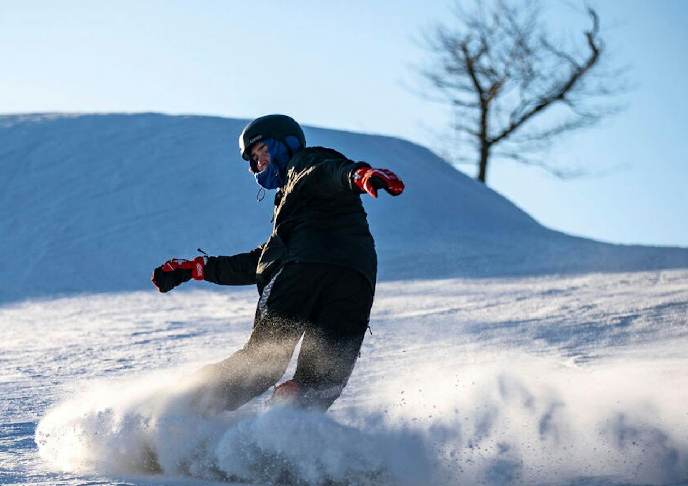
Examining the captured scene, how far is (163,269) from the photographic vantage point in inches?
315

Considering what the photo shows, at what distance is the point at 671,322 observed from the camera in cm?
1484

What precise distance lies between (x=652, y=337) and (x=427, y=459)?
294 inches

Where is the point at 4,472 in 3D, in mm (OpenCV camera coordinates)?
(-1237, 833, 6871)

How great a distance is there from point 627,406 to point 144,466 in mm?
1922

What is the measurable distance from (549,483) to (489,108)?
51.2 meters

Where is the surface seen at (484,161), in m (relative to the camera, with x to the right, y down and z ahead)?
(4.23, -2.44, 56.54)

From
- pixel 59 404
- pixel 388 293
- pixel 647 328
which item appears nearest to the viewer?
pixel 59 404

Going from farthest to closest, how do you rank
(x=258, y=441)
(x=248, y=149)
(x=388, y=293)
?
(x=388, y=293) → (x=248, y=149) → (x=258, y=441)

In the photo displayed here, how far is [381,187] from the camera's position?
602 centimetres

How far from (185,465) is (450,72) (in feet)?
171

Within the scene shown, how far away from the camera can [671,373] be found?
946 cm

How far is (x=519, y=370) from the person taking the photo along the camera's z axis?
10.5 m

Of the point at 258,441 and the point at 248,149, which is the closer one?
the point at 258,441

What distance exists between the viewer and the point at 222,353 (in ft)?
46.1

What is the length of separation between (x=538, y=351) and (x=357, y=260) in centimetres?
632

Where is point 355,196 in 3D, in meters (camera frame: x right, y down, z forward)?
(0.04, -0.17, 7.00)

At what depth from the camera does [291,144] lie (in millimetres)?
7398

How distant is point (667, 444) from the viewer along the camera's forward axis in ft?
21.9

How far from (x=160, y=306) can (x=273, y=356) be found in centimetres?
1421

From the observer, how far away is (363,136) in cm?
3884

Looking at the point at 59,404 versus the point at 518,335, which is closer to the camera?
the point at 59,404

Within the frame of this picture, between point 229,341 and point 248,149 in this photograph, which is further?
point 229,341
